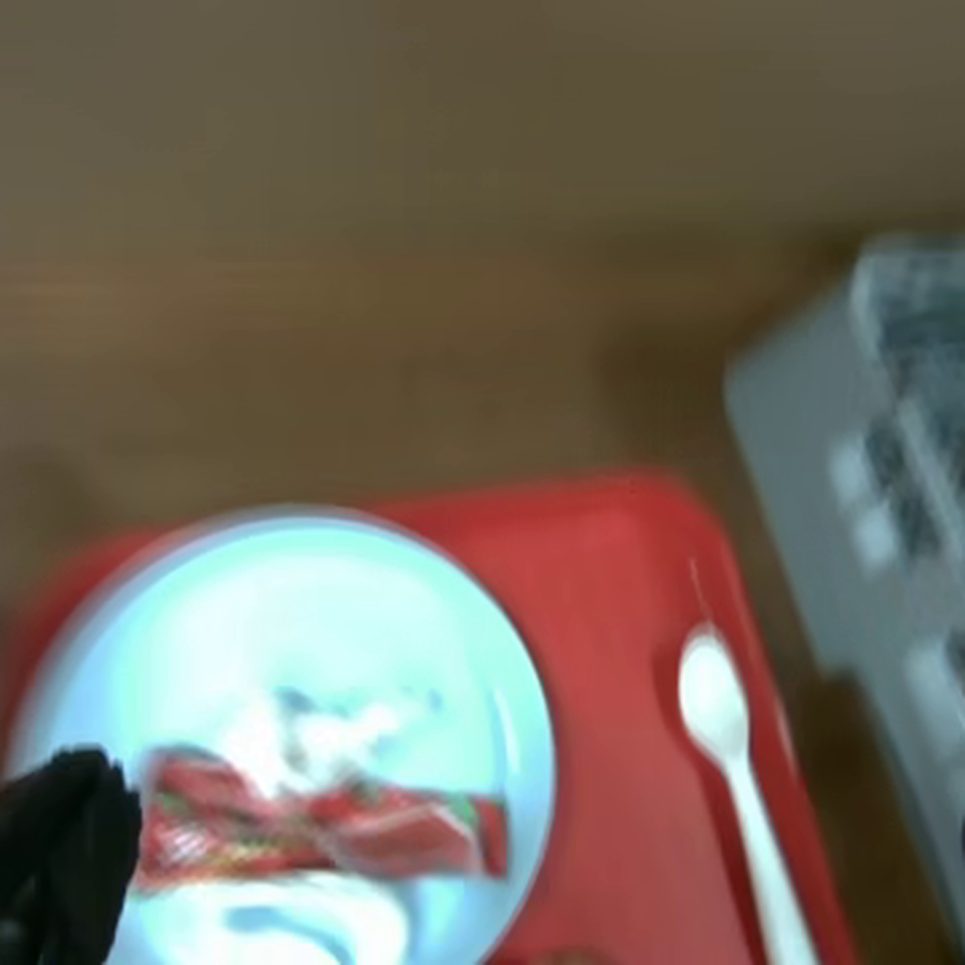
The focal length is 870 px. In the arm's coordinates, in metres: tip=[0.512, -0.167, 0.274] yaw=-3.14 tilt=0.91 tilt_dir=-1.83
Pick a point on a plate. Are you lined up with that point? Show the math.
Plate: pixel (301, 601)
Going straight down, the gripper lands at: (320, 839)
Offset right in the picture ≈ -0.018 m
Offset up in the picture ≈ 0.091 m
Picture right, in the arm's axes = (cos(yaw), sin(yaw)) = (cos(-3.14), sin(-3.14)) = (-1.000, -0.002)
Picture up, in the arm's axes = (-sin(yaw), cos(yaw)) = (0.002, -1.000)
Move = offset right · picture right + offset up · picture up = -0.018 · (-1.000, -0.002) + 0.091 · (0.002, -1.000) = (0.018, -0.091) m
Target = tip + move = (0.512, -0.167) + (0.018, -0.091) = (0.530, -0.258) m
Distance to move = √(0.018² + (-0.091)²) = 0.093 m
Lined up (within 0.02 m)? 0.093 ≥ 0.02, so no
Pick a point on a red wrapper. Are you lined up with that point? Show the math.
Red wrapper: pixel (379, 832)
Going straight down, the gripper lands at: (320, 839)
Offset right in the picture ≈ 0.022 m
Offset up in the picture ≈ 0.003 m
Picture right, in the arm's axes = (cos(yaw), sin(yaw)) = (cos(-3.14), sin(-3.14)) = (-1.000, -0.002)
Picture up, in the arm's axes = (-sin(yaw), cos(yaw)) = (0.002, -1.000)
Move = offset right · picture right + offset up · picture up = 0.022 · (-1.000, -0.002) + 0.003 · (0.002, -1.000) = (-0.022, -0.003) m
Target = tip + move = (0.512, -0.167) + (-0.022, -0.003) = (0.490, -0.170) m
Distance to move = √((-0.022)² + (-0.003)²) = 0.022 m
Lined up (within 0.02 m)? 0.022 ≥ 0.02, so no
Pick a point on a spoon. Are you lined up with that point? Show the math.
Spoon: pixel (714, 698)
Going straight down, the gripper lands at: (320, 839)
Offset right in the picture ≈ 0.167 m
Offset up in the picture ≈ 0.063 m
Picture right, in the arm's axes = (cos(yaw), sin(yaw)) = (cos(-3.14), sin(-3.14)) = (-1.000, -0.002)
Picture up, in the arm's axes = (-sin(yaw), cos(yaw)) = (0.002, -1.000)
Move = offset right · picture right + offset up · picture up = 0.167 · (-1.000, -0.002) + 0.063 · (0.002, -1.000) = (-0.167, -0.063) m
Target = tip + move = (0.512, -0.167) + (-0.167, -0.063) = (0.345, -0.230) m
Distance to move = √((-0.167)² + (-0.063)²) = 0.178 m
Lined up (within 0.02 m)? 0.178 ≥ 0.02, so no
